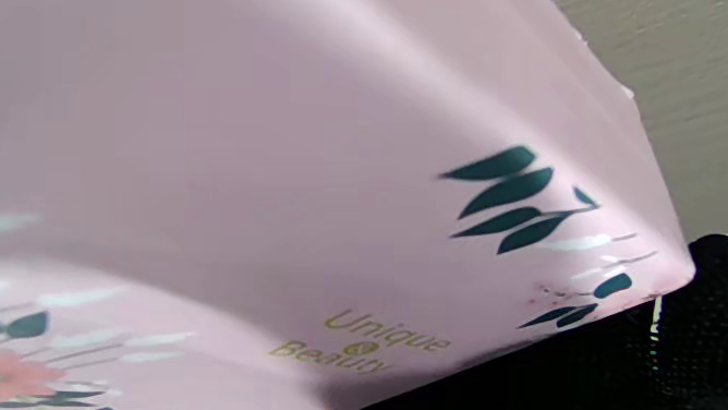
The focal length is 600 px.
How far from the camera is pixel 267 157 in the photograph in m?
0.058

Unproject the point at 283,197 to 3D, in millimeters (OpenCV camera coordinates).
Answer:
(-8, -1, 63)

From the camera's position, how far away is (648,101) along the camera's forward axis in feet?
0.768

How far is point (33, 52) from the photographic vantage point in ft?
0.157

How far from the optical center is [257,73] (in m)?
0.050

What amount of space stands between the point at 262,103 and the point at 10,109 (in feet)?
0.066

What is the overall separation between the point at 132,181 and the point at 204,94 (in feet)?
0.045

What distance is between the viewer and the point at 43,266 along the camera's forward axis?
0.226ft

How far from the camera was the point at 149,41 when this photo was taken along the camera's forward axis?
0.156 feet

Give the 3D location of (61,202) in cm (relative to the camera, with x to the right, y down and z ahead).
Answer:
(-2.9, 0.0, 6.1)

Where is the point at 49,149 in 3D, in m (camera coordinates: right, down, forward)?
(-0.027, -0.005, 0.055)

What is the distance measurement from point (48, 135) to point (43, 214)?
0.038 ft

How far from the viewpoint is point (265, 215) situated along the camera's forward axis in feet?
0.213

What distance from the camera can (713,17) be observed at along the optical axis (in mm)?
191

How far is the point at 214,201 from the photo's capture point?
63 mm

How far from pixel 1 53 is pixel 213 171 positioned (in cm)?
1.9
